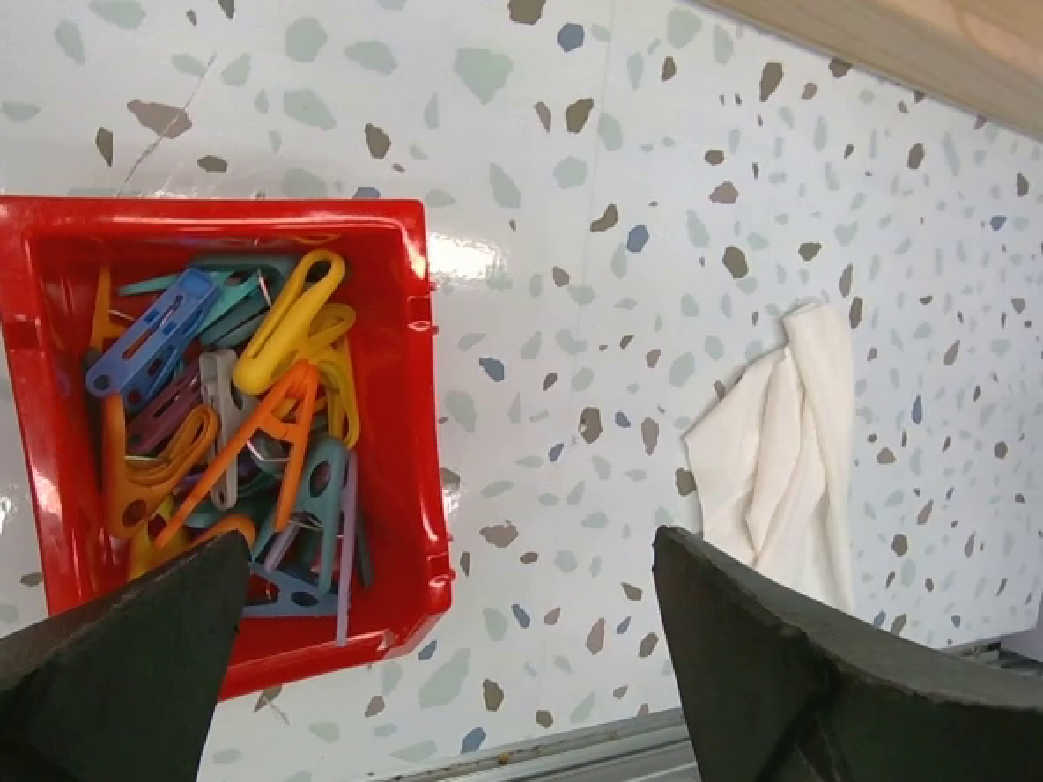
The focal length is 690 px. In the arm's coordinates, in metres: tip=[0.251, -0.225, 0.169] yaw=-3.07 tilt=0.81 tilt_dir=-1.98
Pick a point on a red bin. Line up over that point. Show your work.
Red bin: at (50, 245)
Spot straight below the gripper: (326, 453)
Error right in the picture ≈ -0.078 m
Error up in the picture ≈ 0.067 m
Picture right, in the arm's axes = (cos(yaw), sin(yaw)) = (cos(-3.07), sin(-3.07)) = (-0.997, -0.072)
Picture up, in the arm's axes = (-sin(yaw), cos(yaw)) = (0.072, -0.997)
Move = error right * picture right + error up * picture up = -0.078 * (-0.997, -0.072) + 0.067 * (0.072, -0.997) = (0.083, -0.061) m
New position = tip + move = (0.251, -0.225) + (0.083, -0.061) = (0.334, -0.286) m
Length of the move = sqrt(0.083^2 + (-0.061)^2) = 0.103 m
Already lined up (within 0.02 m)? 0.103 >= 0.02, so no
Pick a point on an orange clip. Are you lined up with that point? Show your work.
Orange clip: at (300, 379)
Spot straight below the gripper: (326, 453)
Error right in the picture ≈ -0.010 m
Error up in the picture ≈ 0.028 m
Picture right, in the arm's axes = (cos(yaw), sin(yaw)) = (cos(-3.07), sin(-3.07)) = (-0.997, -0.072)
Picture up, in the arm's axes = (-sin(yaw), cos(yaw)) = (0.072, -0.997)
Move = error right * picture right + error up * picture up = -0.010 * (-0.997, -0.072) + 0.028 * (0.072, -0.997) = (0.012, -0.027) m
New position = tip + move = (0.251, -0.225) + (0.012, -0.027) = (0.263, -0.252) m
Length of the move = sqrt(0.012^2 + (-0.027)^2) = 0.030 m
Lined up (within 0.02 m)? 0.030 >= 0.02, so no
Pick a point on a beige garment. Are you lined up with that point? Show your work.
Beige garment: at (770, 448)
Spot straight below the gripper: (326, 453)
Error right in the picture ≈ 0.276 m
Error up in the picture ≈ -0.025 m
Picture right, in the arm's axes = (cos(yaw), sin(yaw)) = (cos(-3.07), sin(-3.07)) = (-0.997, -0.072)
Picture up, in the arm's axes = (-sin(yaw), cos(yaw)) = (0.072, -0.997)
Move = error right * picture right + error up * picture up = 0.276 * (-0.997, -0.072) + (-0.025) * (0.072, -0.997) = (-0.277, 0.005) m
New position = tip + move = (0.251, -0.225) + (-0.277, 0.005) = (-0.026, -0.220) m
Length of the move = sqrt((-0.277)^2 + 0.005^2) = 0.277 m
Lined up (within 0.02 m)? 0.277 >= 0.02, so no
